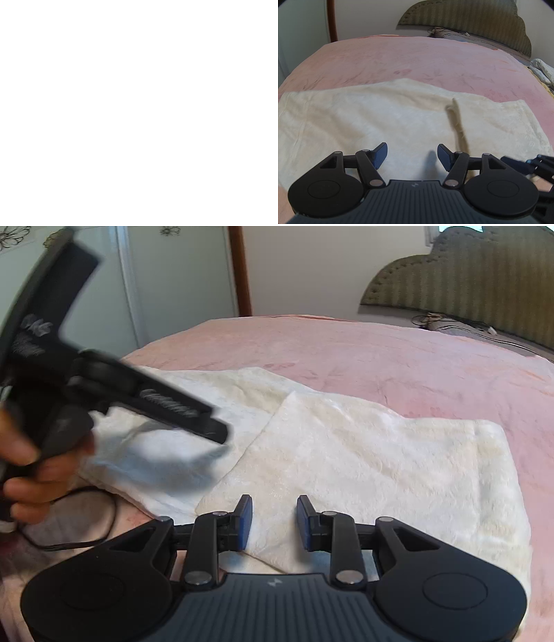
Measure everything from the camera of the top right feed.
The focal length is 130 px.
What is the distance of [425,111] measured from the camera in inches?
8.62

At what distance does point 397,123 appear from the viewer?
0.193 meters

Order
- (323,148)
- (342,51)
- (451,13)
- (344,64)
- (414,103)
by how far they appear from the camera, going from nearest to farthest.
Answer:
(323,148) → (414,103) → (344,64) → (342,51) → (451,13)

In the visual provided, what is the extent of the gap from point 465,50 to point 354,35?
1.315 meters

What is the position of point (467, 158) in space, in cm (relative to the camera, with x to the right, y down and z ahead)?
(4.2, 3.4, 9.2)

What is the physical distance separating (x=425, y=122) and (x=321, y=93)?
0.732 ft

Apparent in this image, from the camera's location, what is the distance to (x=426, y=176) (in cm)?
14.6

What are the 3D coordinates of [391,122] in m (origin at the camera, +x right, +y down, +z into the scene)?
(-0.035, 0.011, 0.191)

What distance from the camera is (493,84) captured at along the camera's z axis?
328 millimetres

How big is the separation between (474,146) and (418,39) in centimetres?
56.6

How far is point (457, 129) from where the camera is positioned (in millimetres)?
194

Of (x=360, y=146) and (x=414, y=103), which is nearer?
(x=360, y=146)

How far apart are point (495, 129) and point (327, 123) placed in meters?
0.282

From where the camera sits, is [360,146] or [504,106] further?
[504,106]

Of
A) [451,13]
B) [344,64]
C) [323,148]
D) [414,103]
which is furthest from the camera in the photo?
[451,13]

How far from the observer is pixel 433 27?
3.919ft

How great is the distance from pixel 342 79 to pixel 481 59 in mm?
533

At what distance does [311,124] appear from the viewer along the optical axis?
16.7 centimetres

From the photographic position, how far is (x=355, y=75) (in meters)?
0.305

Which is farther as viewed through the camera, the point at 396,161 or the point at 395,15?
the point at 395,15

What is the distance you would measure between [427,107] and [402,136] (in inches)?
2.96

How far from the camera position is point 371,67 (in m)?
0.341

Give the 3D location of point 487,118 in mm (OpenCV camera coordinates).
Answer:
(131, 5, 205)
